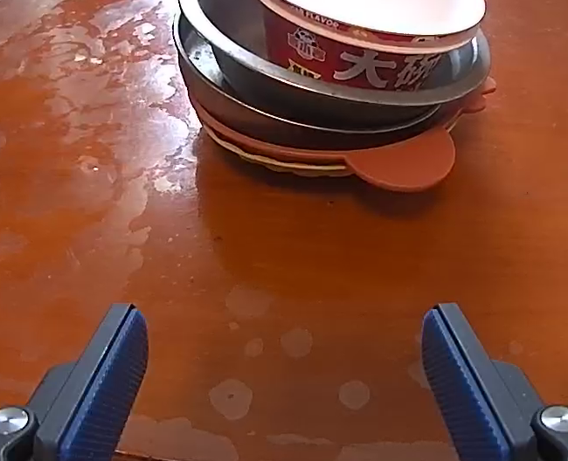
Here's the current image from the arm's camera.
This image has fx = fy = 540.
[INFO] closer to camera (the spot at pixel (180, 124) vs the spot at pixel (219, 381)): spot at pixel (219, 381)
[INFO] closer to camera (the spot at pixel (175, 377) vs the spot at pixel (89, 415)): spot at pixel (89, 415)
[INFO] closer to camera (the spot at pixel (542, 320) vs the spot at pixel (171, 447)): spot at pixel (171, 447)
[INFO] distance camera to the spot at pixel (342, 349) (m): 0.188
